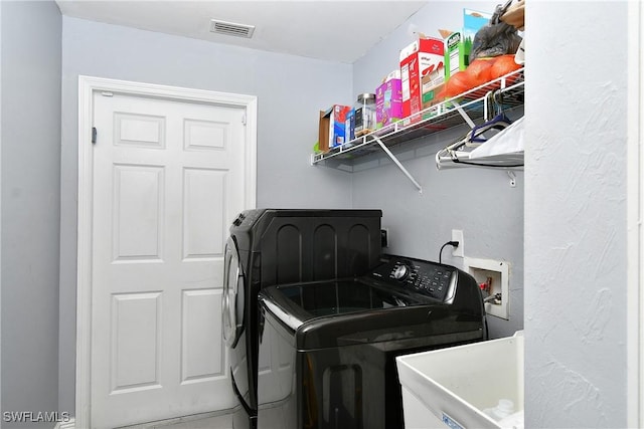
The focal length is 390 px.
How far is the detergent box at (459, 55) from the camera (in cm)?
133.7
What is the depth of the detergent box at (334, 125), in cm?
228.5
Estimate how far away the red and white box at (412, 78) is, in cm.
156.7
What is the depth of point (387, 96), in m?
1.76
